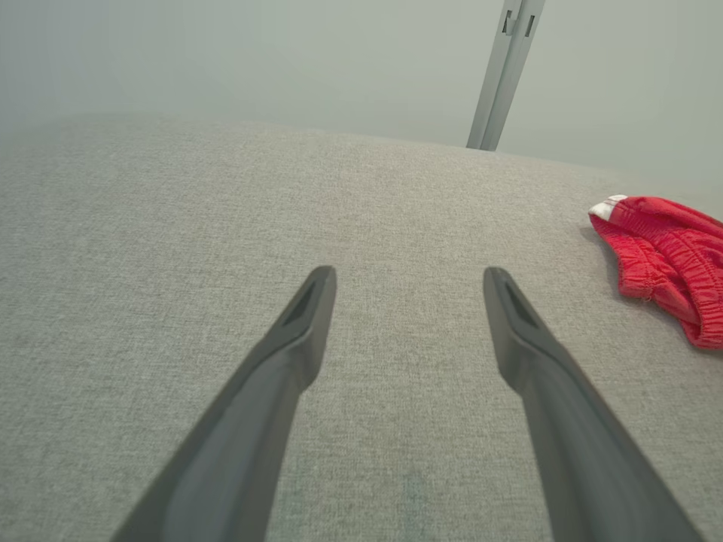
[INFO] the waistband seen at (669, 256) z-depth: 0.225 m
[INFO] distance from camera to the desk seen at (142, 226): 0.257 m
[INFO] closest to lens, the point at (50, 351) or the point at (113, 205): the point at (50, 351)
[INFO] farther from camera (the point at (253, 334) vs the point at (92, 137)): the point at (92, 137)
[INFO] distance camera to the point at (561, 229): 0.293 m
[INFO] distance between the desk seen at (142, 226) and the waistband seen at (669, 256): 0.354 m
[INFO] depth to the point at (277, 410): 0.073 m
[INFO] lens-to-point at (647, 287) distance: 0.220 m
